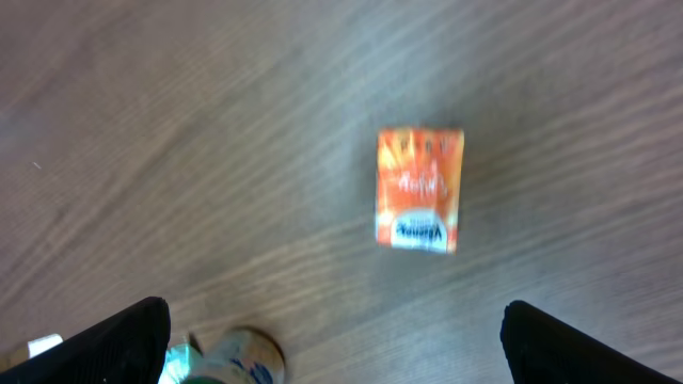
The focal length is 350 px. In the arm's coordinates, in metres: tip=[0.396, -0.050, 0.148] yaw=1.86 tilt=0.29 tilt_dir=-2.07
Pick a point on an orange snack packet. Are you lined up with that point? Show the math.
Orange snack packet: at (418, 153)
Spot straight below the gripper: (381, 202)
Error right in the picture ~ 0.021 m
Error up in the picture ~ 0.032 m
Picture right, in the arm's axes = (cos(yaw), sin(yaw)) = (cos(1.86), sin(1.86)) = (-0.285, 0.958)
Picture up, in the arm's axes = (-sin(yaw), cos(yaw)) = (-0.958, -0.285)
Move = error right * picture right + error up * picture up = 0.021 * (-0.285, 0.958) + 0.032 * (-0.958, -0.285) = (-0.037, 0.011) m
New position = tip + move = (0.396, -0.050) + (-0.037, 0.011) = (0.359, -0.039) m
Distance to move = sqrt((-0.037)**2 + 0.011**2) = 0.039 m
Lined up (within 0.02 m)? 0.039 >= 0.02, so no
